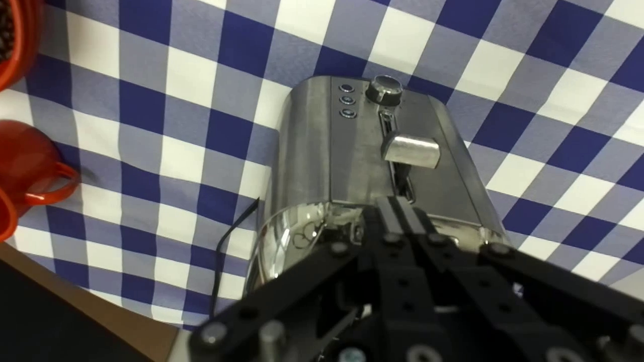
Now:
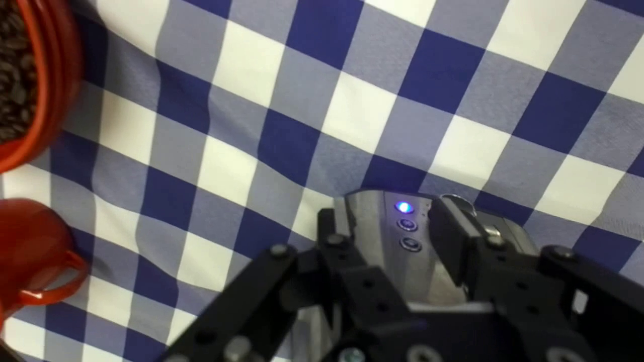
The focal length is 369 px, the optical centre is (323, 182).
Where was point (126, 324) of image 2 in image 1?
[118, 221]
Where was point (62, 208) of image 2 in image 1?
[44, 126]
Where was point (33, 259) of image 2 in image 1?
[30, 171]
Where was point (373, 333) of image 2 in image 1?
on the gripper
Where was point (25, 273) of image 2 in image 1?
[26, 183]
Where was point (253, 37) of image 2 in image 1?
out of view
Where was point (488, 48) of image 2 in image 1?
out of view
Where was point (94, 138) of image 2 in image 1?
[65, 58]
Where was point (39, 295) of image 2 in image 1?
[42, 197]
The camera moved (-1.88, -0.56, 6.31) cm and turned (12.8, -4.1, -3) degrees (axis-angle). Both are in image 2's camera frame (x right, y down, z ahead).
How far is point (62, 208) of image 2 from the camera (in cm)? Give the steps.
Same point in image 1: (44, 126)
Lens distortion: small
With the camera's turn undone = (44, 126) rotated by (-12.8, 4.1, 3) degrees = (87, 197)
Shift in x = 87 - 62 = 25 px
Pixels from centre = 87 - 323 = -236 px
Depth = (focal length * move right - pixels from centre * move ahead) / shift = (369 * (-1.88) - (-236) * 6.31) / 25 = (-693.72 - (-1489.16)) / 25 = 795.44 / 25 = 31.8 cm
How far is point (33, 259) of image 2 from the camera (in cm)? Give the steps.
Same point in image 1: (30, 171)
Lens distortion: small
With the camera's turn undone = (30, 171) rotated by (-12.8, 4.1, 3) degrees = (66, 238)
Shift in x = 66 - 33 = 33 px
Pixels from centre = 66 - 323 = -257 px
Depth = (focal length * move right - pixels from centre * move ahead) / shift = (369 * (-1.88) - (-257) * 6.31) / 33 = (-693.72 - (-1621.67)) / 33 = 927.95 / 33 = 28.1 cm
